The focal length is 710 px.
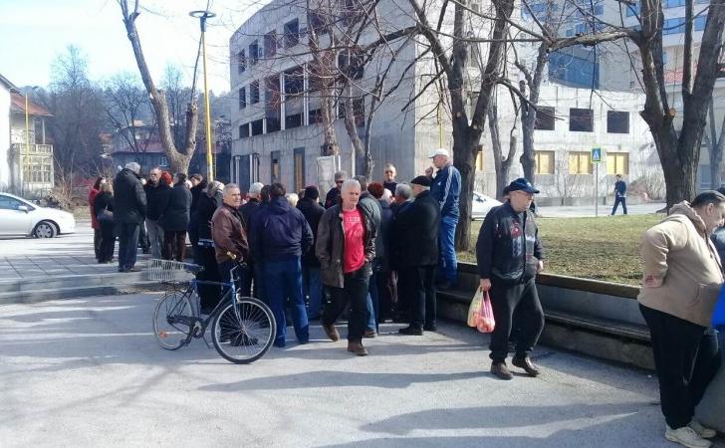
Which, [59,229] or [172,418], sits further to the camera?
[59,229]

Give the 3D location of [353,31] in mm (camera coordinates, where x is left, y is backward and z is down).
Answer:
(171, -12812, -3479)

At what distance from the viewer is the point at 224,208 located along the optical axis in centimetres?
816

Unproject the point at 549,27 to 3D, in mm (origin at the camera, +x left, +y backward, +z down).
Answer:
(-3137, -11922, -3304)

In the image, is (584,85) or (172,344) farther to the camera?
(584,85)

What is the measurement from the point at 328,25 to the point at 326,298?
4816mm

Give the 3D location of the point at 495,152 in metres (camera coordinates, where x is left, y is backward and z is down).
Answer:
(-5.18, -27.66, -2.77)

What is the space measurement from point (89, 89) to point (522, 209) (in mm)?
70226

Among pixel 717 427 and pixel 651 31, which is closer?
pixel 717 427

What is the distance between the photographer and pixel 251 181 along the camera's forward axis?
2148 inches

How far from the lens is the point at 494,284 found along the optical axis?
261 inches

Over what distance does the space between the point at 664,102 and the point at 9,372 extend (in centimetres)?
861

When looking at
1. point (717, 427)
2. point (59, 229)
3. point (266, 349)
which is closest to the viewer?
point (717, 427)

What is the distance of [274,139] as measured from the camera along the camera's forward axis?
49094mm

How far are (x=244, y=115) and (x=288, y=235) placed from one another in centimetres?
4536

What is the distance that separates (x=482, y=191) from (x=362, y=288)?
33.7 metres

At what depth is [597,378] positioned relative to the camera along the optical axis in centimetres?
677

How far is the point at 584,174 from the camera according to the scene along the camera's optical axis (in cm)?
4516

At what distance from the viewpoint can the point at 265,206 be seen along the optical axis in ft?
26.1

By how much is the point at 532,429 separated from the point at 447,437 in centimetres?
69

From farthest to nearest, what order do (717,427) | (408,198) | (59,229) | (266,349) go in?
(59,229), (408,198), (266,349), (717,427)

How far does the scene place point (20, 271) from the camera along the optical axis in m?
13.7

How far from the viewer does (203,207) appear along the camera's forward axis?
32.1ft
